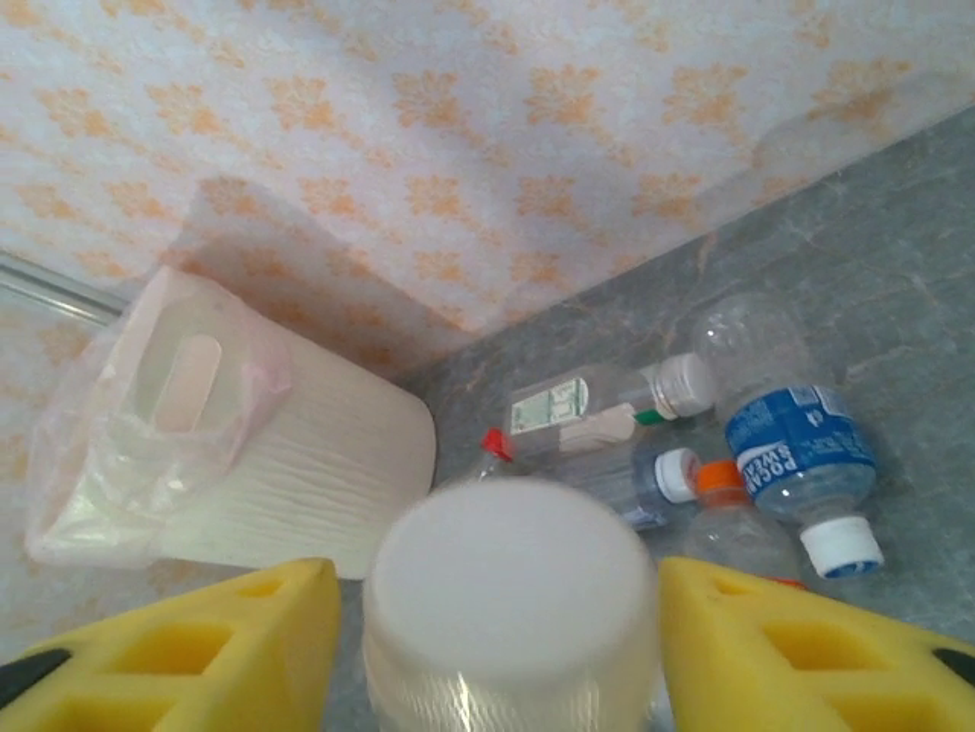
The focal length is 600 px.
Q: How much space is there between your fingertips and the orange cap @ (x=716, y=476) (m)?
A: 0.288 metres
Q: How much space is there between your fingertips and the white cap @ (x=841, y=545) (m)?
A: 0.253 metres
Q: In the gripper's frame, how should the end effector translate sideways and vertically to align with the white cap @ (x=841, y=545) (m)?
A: right: 0.164 metres, down: 0.127 metres
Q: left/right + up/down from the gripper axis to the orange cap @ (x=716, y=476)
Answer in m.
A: right: 0.130 metres, down: 0.141 metres
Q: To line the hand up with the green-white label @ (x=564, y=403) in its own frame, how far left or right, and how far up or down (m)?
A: right: 0.051 metres, down: 0.146 metres
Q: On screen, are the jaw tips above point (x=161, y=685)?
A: yes
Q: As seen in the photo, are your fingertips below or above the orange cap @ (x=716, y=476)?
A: below
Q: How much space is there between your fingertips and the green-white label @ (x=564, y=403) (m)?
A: 0.346 metres
